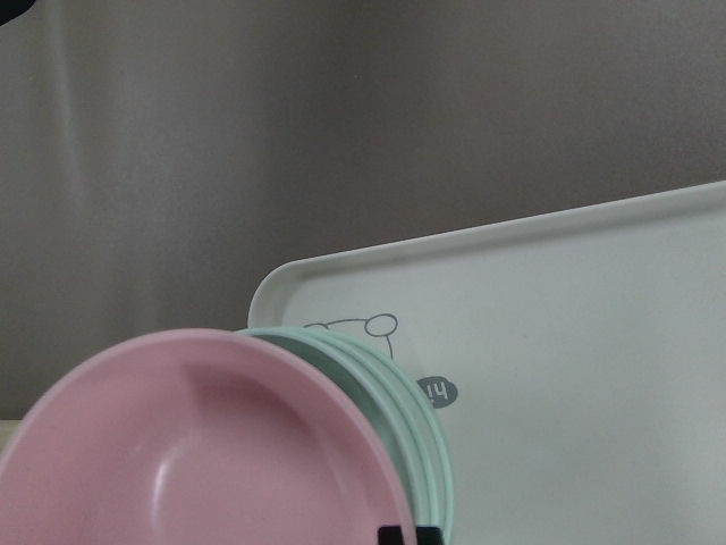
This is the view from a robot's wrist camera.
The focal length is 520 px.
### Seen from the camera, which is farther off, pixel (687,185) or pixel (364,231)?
Pixel (364,231)

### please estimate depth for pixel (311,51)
0.332 m

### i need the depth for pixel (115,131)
0.395 m

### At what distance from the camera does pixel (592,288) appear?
0.247 m

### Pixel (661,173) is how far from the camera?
0.243 m

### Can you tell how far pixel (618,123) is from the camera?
0.253 m

